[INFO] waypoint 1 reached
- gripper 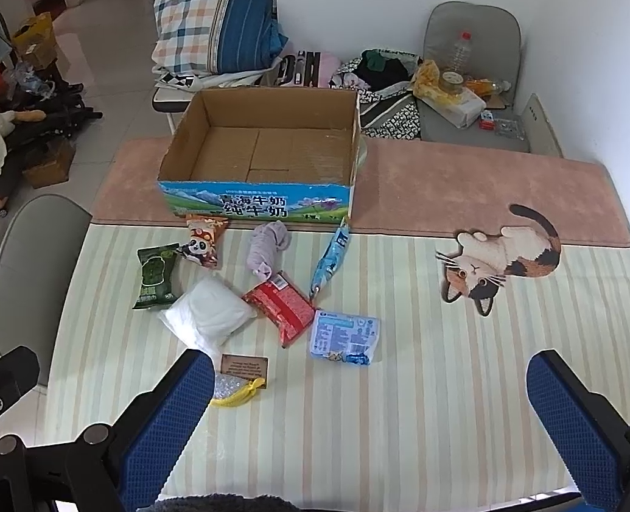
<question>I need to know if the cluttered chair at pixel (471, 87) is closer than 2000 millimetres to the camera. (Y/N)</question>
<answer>Y</answer>
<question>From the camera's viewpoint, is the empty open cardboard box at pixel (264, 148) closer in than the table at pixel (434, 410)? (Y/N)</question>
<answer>N</answer>
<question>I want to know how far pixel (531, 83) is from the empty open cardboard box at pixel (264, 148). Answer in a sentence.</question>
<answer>I get 1079 millimetres.</answer>
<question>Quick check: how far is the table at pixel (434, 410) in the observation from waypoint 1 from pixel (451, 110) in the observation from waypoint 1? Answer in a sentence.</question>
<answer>They're about 1043 millimetres apart.</answer>
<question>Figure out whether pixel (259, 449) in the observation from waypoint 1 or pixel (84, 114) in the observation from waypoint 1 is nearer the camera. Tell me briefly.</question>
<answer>Pixel (259, 449) in the observation from waypoint 1, I think.</answer>
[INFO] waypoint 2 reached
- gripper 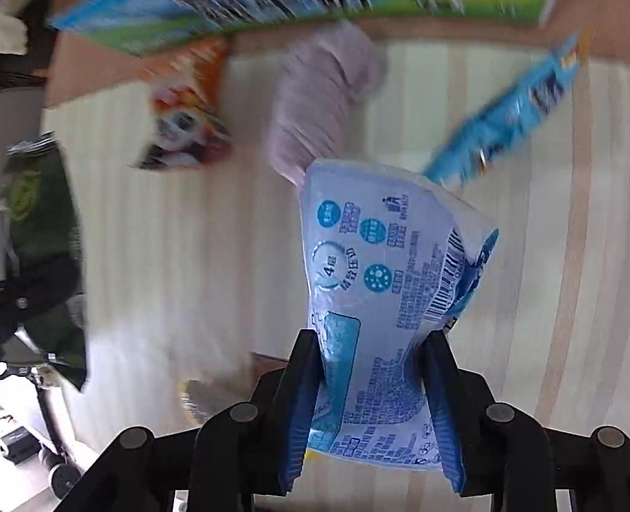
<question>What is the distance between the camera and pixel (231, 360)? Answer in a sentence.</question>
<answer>Its depth is about 283 millimetres.</answer>
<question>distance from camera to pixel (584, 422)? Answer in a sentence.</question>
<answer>The depth is 190 millimetres.</answer>
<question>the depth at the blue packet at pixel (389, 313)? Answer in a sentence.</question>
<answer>I'd say 99 millimetres.</answer>
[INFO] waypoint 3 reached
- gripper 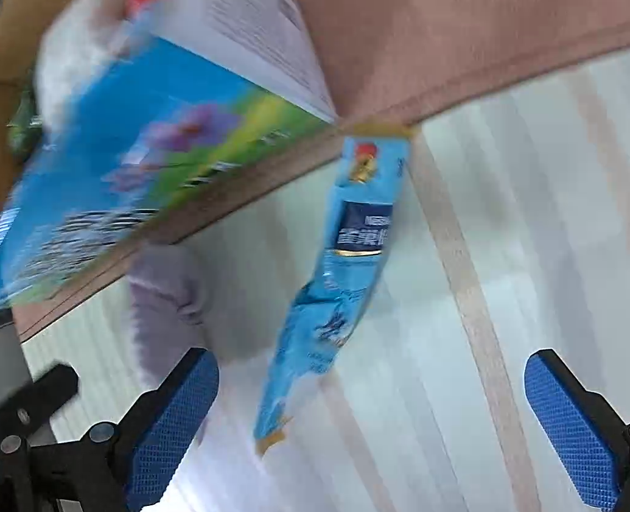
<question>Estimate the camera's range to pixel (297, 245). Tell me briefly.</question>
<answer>Around 183 millimetres.</answer>
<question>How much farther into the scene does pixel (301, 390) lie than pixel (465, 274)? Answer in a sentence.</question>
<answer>Pixel (301, 390) is farther by 43 millimetres.</answer>
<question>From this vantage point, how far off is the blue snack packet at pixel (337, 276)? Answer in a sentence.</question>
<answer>I'd estimate 157 millimetres.</answer>
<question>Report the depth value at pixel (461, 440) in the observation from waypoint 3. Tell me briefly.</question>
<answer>Somewhere near 157 millimetres.</answer>
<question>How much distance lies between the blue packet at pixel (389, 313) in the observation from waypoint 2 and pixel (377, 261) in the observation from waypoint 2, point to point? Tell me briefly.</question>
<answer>roughly 15 millimetres</answer>
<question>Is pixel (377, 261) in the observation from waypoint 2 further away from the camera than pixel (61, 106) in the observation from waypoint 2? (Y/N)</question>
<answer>N</answer>
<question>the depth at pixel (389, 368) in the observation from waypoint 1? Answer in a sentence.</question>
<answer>I'd estimate 560 millimetres.</answer>
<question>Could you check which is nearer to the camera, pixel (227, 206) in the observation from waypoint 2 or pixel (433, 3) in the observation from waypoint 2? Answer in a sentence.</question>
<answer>It's pixel (433, 3) in the observation from waypoint 2.</answer>
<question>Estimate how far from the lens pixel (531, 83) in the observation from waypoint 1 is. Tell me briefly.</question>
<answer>1145 millimetres or so.</answer>
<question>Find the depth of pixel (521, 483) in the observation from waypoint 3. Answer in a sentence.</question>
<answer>It's about 145 millimetres away.</answer>
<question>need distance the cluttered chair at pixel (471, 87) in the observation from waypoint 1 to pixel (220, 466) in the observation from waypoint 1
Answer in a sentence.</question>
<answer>My estimate is 1398 millimetres.</answer>
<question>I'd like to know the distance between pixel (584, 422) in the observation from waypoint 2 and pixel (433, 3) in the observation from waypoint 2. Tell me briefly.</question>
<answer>Close to 291 millimetres.</answer>
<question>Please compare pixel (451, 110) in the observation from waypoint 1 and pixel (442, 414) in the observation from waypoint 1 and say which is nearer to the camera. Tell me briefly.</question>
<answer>Pixel (442, 414) in the observation from waypoint 1, it seems.</answer>
